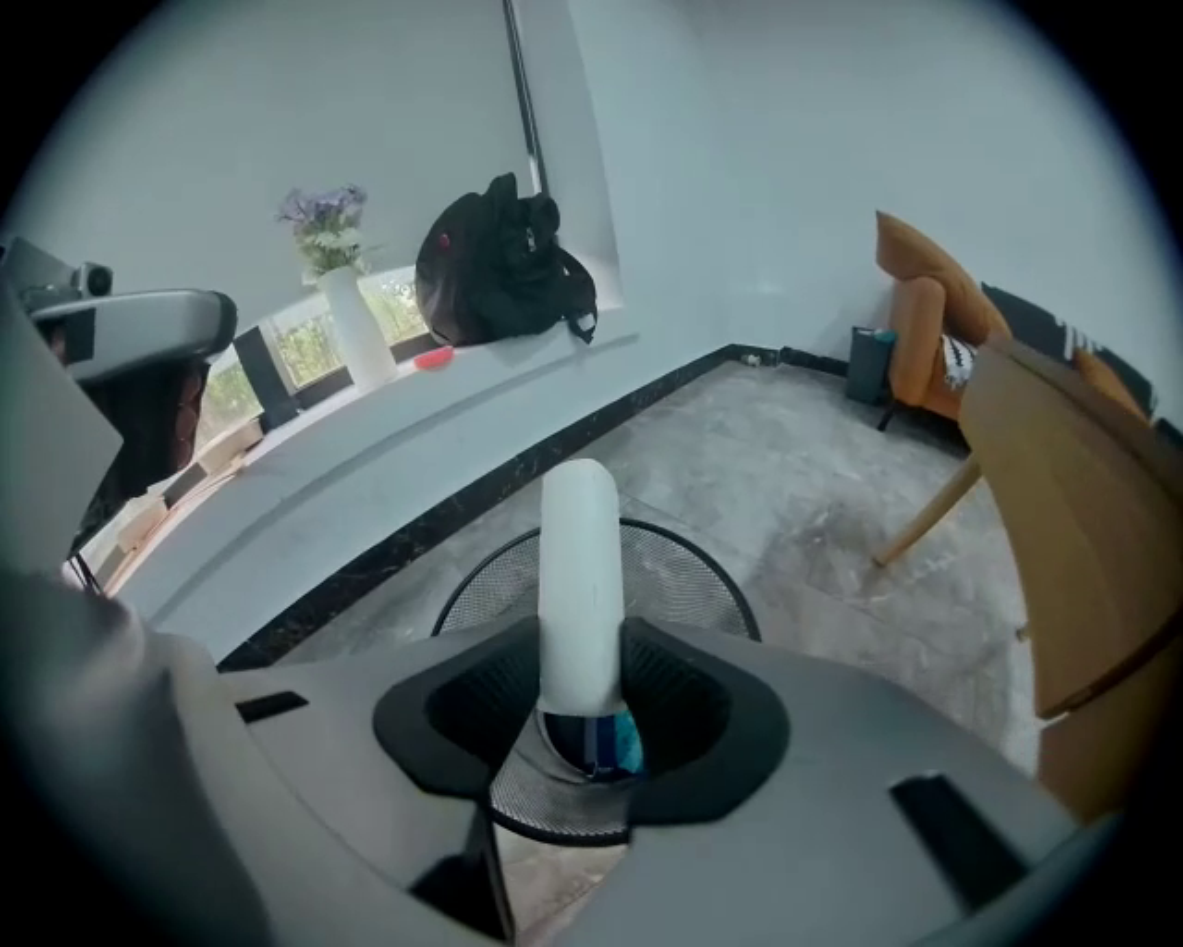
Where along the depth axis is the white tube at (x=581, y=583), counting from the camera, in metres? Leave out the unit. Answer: 0.109
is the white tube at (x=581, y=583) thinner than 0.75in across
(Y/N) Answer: N
